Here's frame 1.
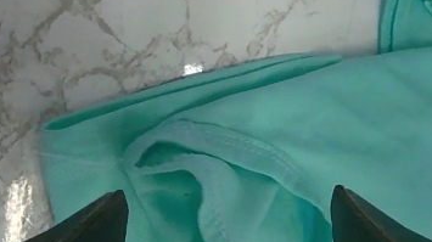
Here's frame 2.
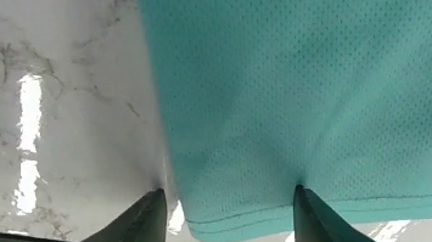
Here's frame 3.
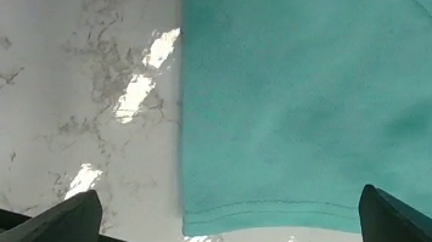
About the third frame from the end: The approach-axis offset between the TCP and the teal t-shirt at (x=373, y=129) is 9 cm.
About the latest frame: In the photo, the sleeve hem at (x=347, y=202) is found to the right of the gripper.
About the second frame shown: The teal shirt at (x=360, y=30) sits 11 cm from the camera.
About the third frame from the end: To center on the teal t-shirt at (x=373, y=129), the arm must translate right.
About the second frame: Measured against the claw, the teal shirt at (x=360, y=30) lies right.
